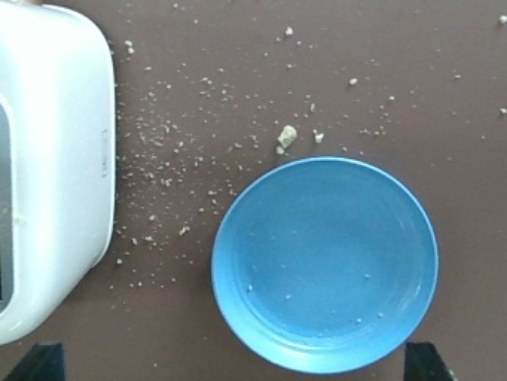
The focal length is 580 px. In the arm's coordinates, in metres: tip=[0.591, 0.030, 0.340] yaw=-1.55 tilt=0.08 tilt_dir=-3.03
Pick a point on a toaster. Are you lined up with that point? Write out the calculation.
Toaster: pixel (8, 82)
Going straight down, the gripper lands at: (257, 141)
Error right in the image ≈ -0.142 m
Error up in the image ≈ 0.067 m
Image right, in the arm's axes = (cos(yaw), sin(yaw)) = (cos(-1.55), sin(-1.55)) = (0.021, -1.000)
Image up, in the arm's axes = (-sin(yaw), cos(yaw)) = (1.000, 0.021)
Move = error right × image right + error up × image up = -0.142 × (0.021, -1.000) + 0.067 × (1.000, 0.021) = (0.064, 0.143) m
New position = tip + move = (0.591, 0.030) + (0.064, 0.143) = (0.655, 0.173) m
Distance to move = √(0.064² + 0.143²) = 0.157 m
Lined up (within 0.02 m)? 0.157 ≥ 0.02, so no
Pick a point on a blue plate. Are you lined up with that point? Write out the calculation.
Blue plate: pixel (324, 258)
Going straight down, the gripper lands at: (257, 141)
Error right in the image ≈ 0.058 m
Error up in the image ≈ -0.107 m
Image right, in the arm's axes = (cos(yaw), sin(yaw)) = (cos(-1.55), sin(-1.55)) = (0.021, -1.000)
Image up, in the arm's axes = (-sin(yaw), cos(yaw)) = (1.000, 0.021)
Move = error right × image right + error up × image up = 0.058 × (0.021, -1.000) + (-0.107) × (1.000, 0.021) = (-0.106, -0.060) m
New position = tip + move = (0.591, 0.030) + (-0.106, -0.060) = (0.485, -0.030) m
Distance to move = √((-0.106)² + (-0.060)²) = 0.122 m
Lined up (within 0.02 m)? 0.122 ≥ 0.02, so no
